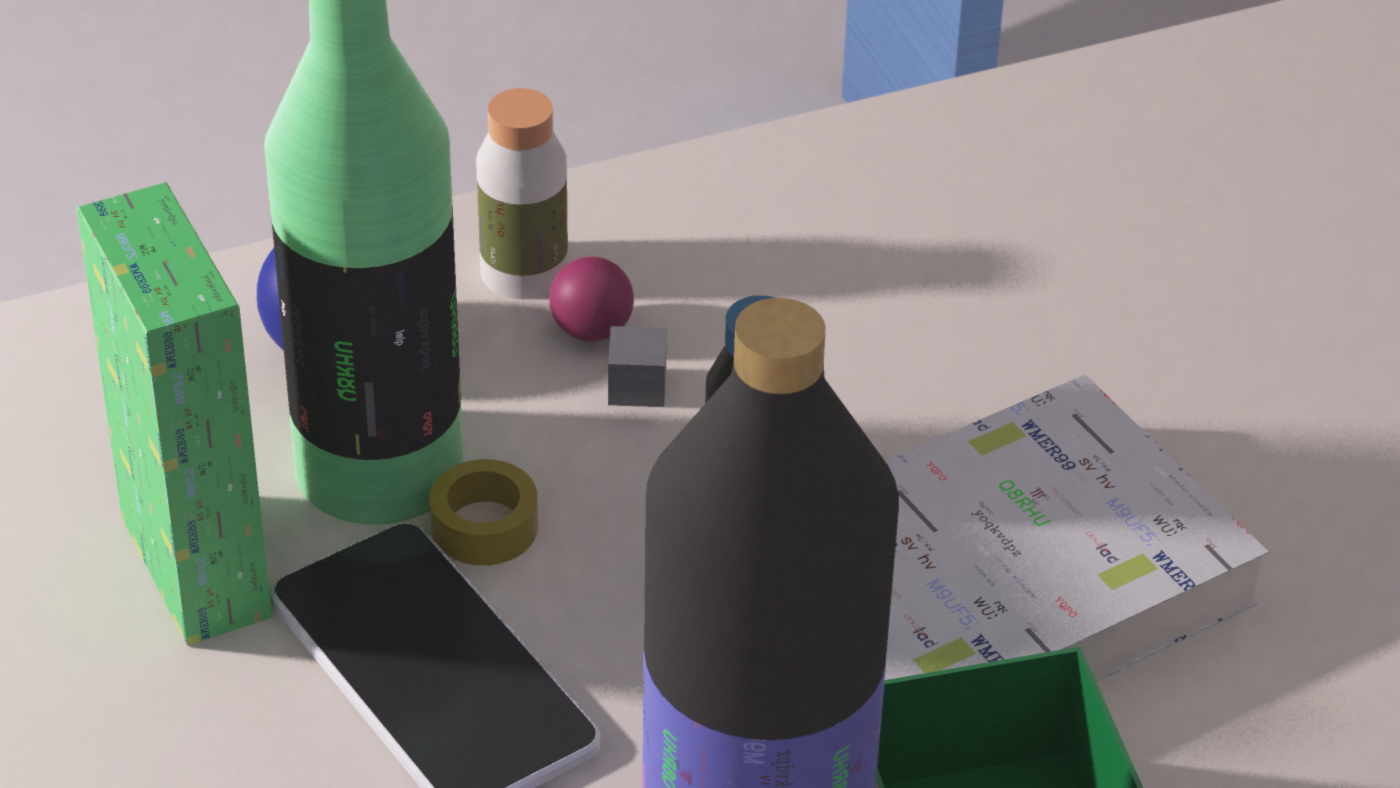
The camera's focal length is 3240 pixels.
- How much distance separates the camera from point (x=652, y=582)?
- 1.13 meters.
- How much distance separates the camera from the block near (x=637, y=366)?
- 1.48 meters.
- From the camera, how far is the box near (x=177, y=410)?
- 1.29 meters.
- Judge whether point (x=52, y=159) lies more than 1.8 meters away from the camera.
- Yes.
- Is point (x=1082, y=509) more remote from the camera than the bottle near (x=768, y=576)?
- Yes.
